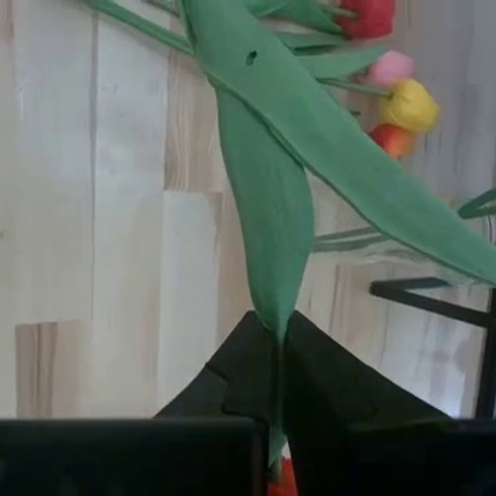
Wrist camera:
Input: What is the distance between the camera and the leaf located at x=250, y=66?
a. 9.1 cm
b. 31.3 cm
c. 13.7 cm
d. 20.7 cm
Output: a
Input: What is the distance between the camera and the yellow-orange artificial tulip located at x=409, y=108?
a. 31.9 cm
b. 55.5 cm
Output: a
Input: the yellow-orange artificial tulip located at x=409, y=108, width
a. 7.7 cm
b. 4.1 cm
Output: b
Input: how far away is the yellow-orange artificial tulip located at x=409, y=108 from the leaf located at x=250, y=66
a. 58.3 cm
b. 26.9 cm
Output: b
